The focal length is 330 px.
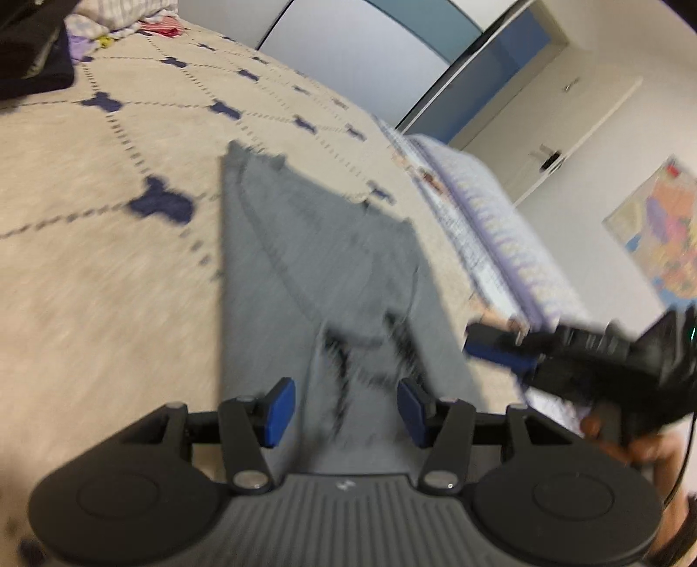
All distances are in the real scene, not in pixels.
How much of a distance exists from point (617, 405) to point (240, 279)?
0.942 feet

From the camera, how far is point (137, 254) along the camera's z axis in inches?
7.35

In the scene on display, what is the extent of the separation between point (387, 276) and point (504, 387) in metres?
0.226

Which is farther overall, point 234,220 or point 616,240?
point 616,240

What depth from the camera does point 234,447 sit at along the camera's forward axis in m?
0.071

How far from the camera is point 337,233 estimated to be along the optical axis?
1.166 feet

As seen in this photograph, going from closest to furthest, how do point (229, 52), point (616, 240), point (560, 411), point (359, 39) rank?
point (560, 411), point (229, 52), point (359, 39), point (616, 240)

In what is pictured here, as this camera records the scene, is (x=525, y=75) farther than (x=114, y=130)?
Yes

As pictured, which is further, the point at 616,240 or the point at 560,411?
the point at 616,240

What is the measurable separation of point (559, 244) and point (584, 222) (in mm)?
220

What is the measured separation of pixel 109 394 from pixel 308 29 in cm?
165.7

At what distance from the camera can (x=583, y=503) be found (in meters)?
0.042

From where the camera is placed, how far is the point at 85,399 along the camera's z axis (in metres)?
0.118

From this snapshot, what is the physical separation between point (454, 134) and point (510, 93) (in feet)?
2.217

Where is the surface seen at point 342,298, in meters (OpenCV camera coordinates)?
(-0.003, -0.007, 0.288)

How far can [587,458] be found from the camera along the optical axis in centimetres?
5.3

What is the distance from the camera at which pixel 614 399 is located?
0.161 meters

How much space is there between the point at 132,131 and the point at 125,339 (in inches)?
9.95

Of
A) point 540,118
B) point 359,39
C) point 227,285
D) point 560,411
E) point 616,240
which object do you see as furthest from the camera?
point 540,118

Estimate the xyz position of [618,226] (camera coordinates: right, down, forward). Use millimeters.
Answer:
(1556, -460, 1327)

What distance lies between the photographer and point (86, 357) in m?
0.130

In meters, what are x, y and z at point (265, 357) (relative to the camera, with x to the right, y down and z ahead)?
(-0.050, 0.032, 0.200)

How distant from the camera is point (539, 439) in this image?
0.077m
